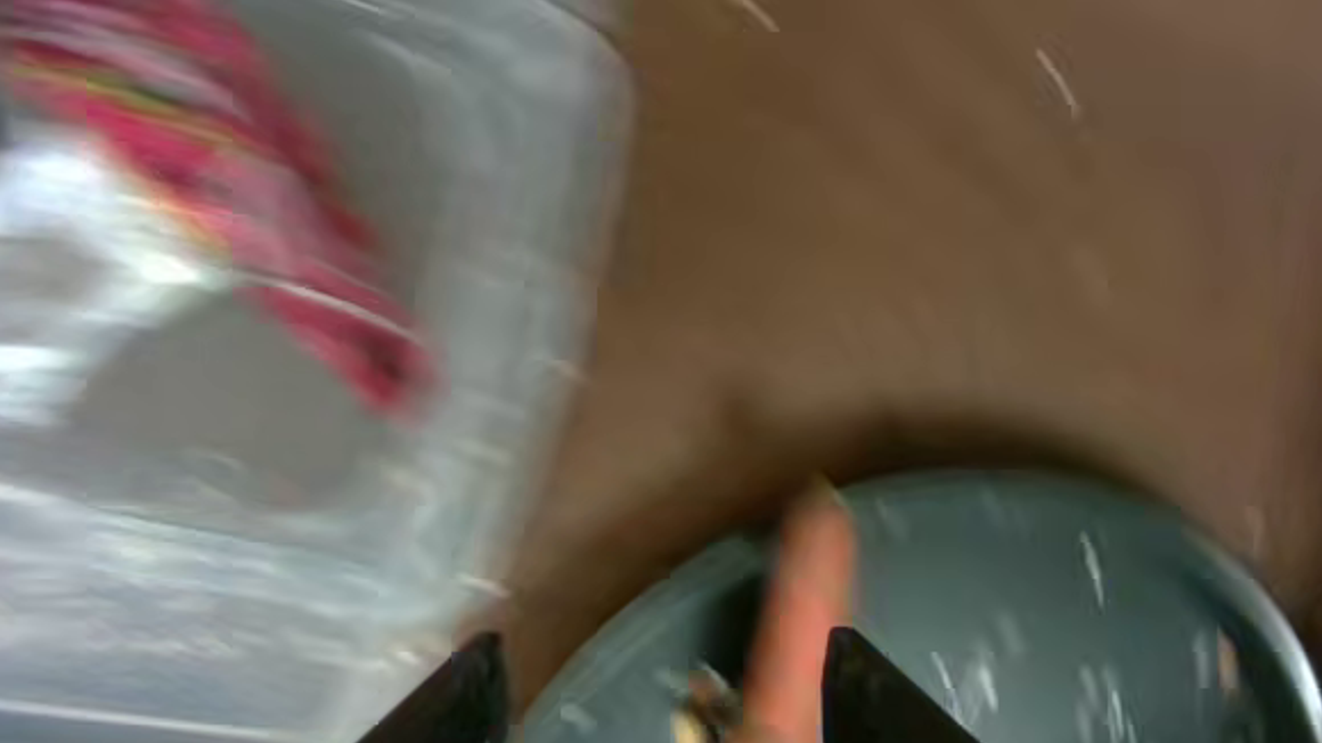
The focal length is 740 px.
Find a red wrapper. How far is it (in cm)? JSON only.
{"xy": [283, 224], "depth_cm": 20.7}
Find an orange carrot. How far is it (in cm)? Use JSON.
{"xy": [789, 646], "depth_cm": 23.8}
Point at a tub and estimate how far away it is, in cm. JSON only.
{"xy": [539, 384], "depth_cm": 23.8}
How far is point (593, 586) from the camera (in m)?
0.25
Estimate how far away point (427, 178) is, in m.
0.22
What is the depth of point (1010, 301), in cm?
26.8
